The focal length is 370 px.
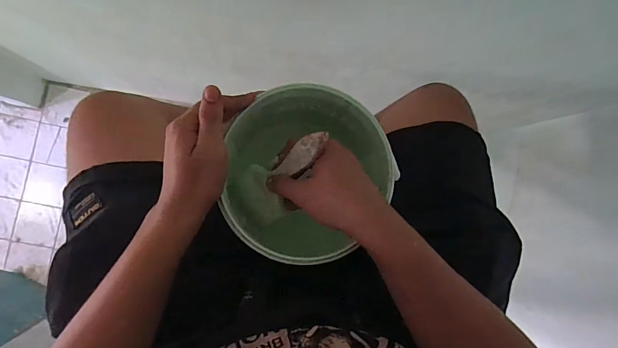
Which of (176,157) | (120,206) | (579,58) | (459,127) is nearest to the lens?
(176,157)

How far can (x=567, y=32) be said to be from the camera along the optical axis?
3.908ft

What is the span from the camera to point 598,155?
3.819 feet

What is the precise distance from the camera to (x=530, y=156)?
1442 millimetres

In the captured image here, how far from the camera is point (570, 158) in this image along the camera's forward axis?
1.28 m

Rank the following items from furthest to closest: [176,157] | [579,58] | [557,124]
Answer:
1. [557,124]
2. [579,58]
3. [176,157]

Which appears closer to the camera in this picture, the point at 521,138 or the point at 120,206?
the point at 120,206

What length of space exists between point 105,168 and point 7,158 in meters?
2.24

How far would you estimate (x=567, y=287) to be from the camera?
4.615 feet

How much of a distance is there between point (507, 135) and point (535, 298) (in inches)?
27.22

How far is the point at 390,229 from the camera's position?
1.073 feet

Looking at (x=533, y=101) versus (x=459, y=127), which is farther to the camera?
(x=533, y=101)

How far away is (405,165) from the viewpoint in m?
0.51

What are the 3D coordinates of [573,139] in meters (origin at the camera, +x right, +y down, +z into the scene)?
(0.896, -0.115, 1.251)

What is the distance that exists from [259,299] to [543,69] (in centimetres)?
136.5

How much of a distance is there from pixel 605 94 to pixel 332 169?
46.38 inches

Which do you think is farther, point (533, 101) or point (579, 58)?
point (533, 101)

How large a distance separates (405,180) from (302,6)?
0.91 meters

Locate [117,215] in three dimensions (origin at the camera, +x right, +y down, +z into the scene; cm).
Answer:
(-21.2, 4.6, 41.0)

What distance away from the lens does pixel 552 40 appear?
124.5 centimetres

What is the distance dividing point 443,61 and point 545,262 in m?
0.94

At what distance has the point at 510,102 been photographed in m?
1.47

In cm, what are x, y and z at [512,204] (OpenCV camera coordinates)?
(87.3, 13.2, 158.6)
